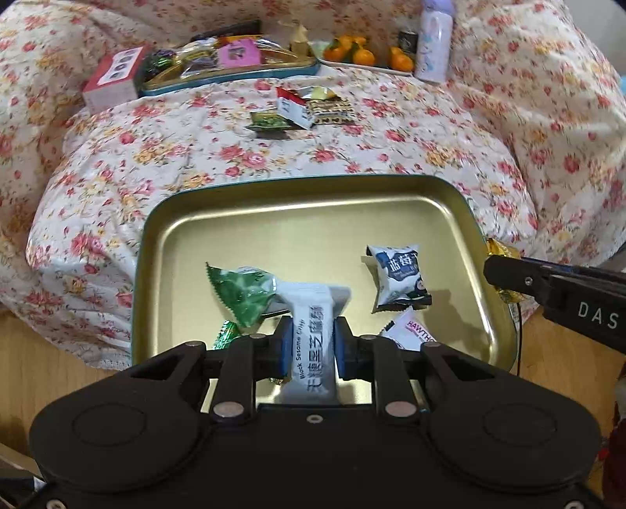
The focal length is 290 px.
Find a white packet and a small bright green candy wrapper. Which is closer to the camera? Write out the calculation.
White packet: at (313, 304), depth ≈ 14.4 cm
Small bright green candy wrapper: at (249, 290), depth ≈ 20.9 cm
Depths: 14.4 < 20.9
Answer: white packet
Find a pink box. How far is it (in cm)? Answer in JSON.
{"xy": [114, 85], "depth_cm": 32.4}
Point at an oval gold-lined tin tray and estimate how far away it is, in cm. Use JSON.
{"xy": [309, 230], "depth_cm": 27.5}
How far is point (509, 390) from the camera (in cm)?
5.8
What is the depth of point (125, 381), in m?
0.061
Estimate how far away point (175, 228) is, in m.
0.262
